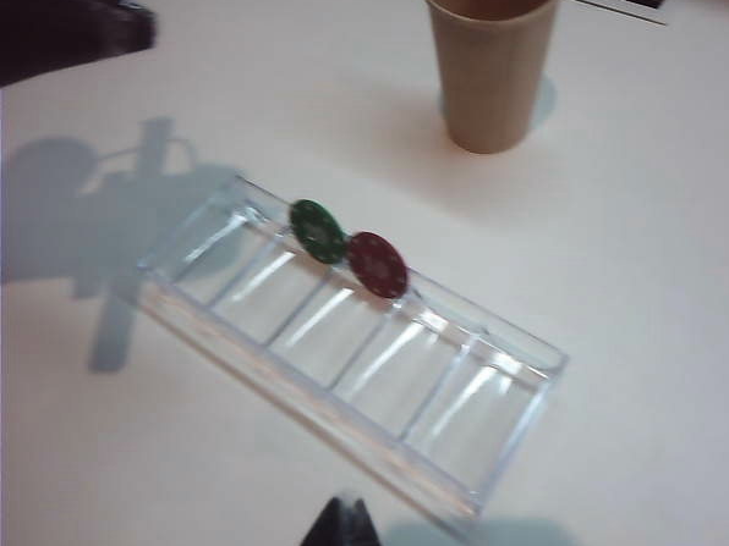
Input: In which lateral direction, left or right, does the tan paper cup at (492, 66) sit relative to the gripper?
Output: right
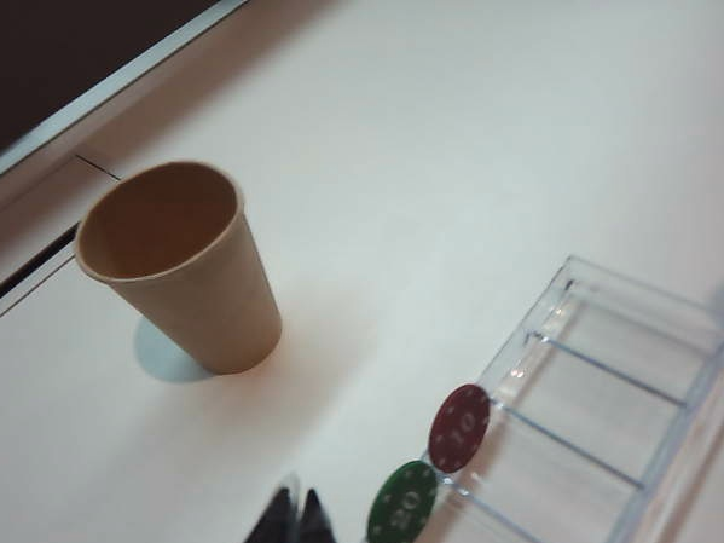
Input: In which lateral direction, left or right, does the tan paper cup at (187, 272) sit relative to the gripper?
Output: left
